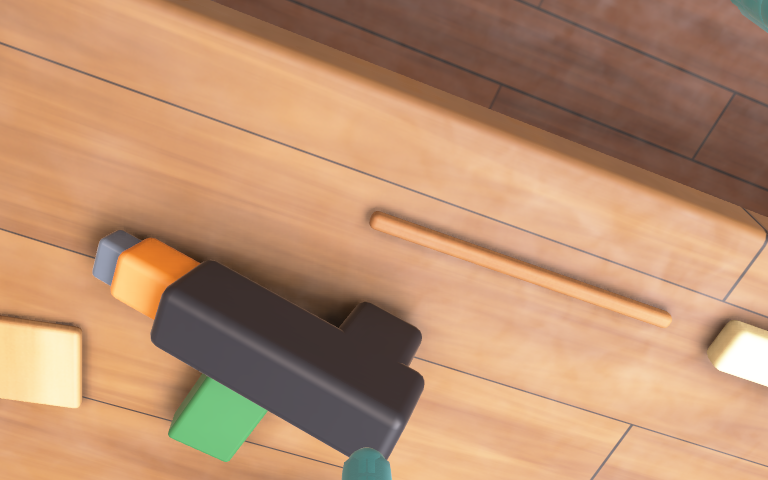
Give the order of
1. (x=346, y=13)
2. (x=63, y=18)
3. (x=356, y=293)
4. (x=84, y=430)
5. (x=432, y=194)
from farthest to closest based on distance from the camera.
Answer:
(x=346, y=13) → (x=84, y=430) → (x=356, y=293) → (x=432, y=194) → (x=63, y=18)

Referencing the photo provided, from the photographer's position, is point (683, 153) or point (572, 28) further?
point (683, 153)

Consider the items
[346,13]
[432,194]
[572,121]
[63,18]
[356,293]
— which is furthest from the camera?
[572,121]

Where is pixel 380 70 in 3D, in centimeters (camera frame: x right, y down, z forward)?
(-0.2, -10.5, 44.8)

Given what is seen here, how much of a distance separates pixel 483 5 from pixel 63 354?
33.78 inches

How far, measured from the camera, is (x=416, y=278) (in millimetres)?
483

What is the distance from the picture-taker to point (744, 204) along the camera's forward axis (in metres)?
1.30

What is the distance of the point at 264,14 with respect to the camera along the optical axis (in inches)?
44.36

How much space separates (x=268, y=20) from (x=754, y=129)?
32.88 inches

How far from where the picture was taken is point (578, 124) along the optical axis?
48.12 inches

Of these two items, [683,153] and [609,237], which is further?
[683,153]

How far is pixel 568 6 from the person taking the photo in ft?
3.70

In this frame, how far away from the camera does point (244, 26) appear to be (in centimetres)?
41.5

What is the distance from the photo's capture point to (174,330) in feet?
1.37

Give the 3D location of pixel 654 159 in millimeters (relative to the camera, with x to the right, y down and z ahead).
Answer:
(471, -140, 1255)

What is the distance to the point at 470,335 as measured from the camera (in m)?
0.51

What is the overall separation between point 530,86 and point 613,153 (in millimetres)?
196

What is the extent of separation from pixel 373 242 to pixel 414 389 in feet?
0.33

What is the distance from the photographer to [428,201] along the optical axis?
0.46 m

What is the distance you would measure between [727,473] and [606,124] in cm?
75.9

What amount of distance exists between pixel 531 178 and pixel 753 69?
3.042ft

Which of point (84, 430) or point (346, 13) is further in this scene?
point (346, 13)

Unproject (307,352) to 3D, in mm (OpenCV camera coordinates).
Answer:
(-44, 64, 411)
